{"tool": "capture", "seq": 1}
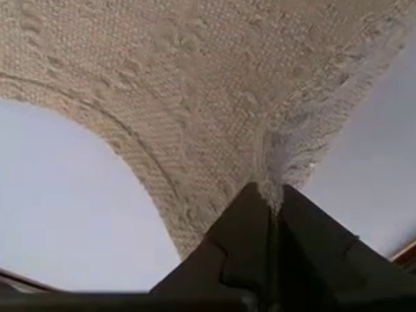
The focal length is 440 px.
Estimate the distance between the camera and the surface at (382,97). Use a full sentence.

From where the picture was taken, the surface at (382,97) is about 14.6 cm away.

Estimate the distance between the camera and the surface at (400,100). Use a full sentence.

Measured from the camera, the surface at (400,100) is 14.6 cm away.

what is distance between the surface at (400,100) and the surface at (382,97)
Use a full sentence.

The estimated distance from the surface at (382,97) to the surface at (400,100) is 0.6 cm.

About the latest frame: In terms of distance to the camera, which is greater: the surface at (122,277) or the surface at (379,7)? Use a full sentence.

Between the surface at (122,277) and the surface at (379,7), the greater distance from the camera belongs to the surface at (122,277).

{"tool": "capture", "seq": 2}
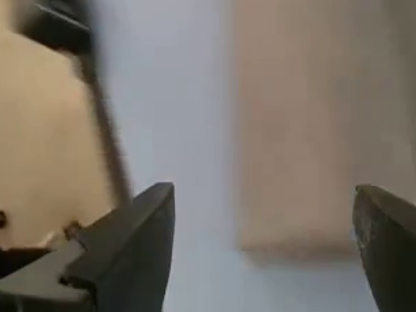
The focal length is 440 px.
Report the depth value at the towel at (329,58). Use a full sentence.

The depth of the towel at (329,58) is 21.4 cm.

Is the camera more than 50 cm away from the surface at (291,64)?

No.

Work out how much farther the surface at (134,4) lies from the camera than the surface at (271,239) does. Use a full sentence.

The surface at (134,4) is more remote from the camera than the surface at (271,239) by 7.9 cm.

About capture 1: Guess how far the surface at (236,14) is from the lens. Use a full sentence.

The surface at (236,14) lies at roughly 13.5 cm from the camera.

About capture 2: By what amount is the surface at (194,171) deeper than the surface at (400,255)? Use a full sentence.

Relative to the camera, the surface at (194,171) is deeper than the surface at (400,255) by 16.4 cm.

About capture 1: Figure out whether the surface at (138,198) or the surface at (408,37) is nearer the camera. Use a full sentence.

Out of the surface at (408,37) and the surface at (138,198), closest to the camera is the surface at (408,37).

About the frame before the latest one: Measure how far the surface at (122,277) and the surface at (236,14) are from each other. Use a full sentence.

The actual distance between the surface at (122,277) and the surface at (236,14) is close to 18.7 cm.

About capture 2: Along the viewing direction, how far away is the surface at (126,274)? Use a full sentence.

The surface at (126,274) has a depth from the camera of 7.2 cm.

